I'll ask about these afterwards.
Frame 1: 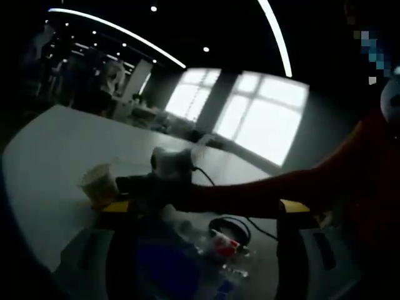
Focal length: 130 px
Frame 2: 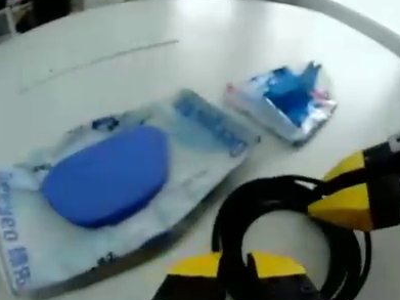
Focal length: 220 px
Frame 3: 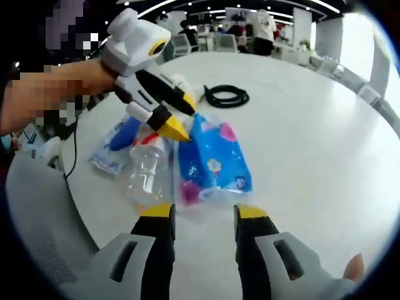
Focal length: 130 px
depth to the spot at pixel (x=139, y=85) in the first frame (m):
4.6
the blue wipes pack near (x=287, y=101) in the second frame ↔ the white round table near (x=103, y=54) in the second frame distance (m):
0.3
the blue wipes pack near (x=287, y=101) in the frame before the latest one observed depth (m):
0.2
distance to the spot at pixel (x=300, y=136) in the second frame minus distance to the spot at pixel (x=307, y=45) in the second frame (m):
-0.3
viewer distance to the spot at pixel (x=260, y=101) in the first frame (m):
2.5
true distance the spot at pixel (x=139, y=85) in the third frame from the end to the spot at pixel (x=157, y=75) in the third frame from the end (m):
1.1
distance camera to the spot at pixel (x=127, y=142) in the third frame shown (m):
0.2
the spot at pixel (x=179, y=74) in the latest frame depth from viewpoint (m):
0.5
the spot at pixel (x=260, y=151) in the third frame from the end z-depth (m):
2.4
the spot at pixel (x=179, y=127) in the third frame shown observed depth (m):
0.2
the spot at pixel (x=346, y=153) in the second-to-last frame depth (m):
0.2
